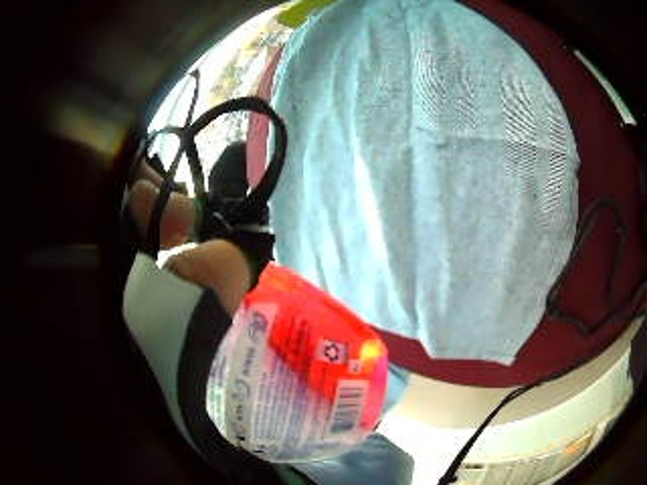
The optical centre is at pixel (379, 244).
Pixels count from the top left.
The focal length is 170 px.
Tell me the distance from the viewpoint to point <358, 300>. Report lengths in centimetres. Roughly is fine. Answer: 24 cm, roughly.
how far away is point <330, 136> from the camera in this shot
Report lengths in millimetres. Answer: The depth is 149 mm.
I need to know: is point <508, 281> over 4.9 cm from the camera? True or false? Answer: true
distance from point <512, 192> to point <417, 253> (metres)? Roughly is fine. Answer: It's about 0.10 m.
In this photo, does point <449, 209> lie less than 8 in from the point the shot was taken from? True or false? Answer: true
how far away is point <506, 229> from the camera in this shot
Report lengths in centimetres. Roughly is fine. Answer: 11 cm, roughly.
